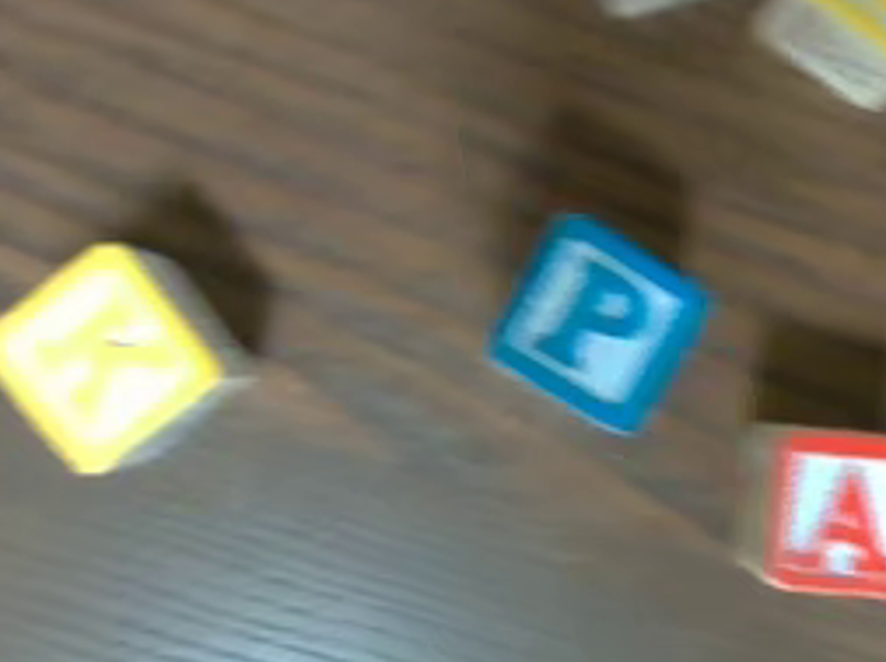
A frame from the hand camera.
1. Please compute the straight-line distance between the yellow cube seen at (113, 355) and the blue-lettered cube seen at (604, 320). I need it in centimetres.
Around 8.5 cm, point to point.
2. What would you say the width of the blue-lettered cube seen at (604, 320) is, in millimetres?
It measures about 30 mm.
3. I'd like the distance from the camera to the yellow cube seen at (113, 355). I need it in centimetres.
Its depth is about 19.6 cm.
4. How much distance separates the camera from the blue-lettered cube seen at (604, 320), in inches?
I'd estimate 8.0 in.
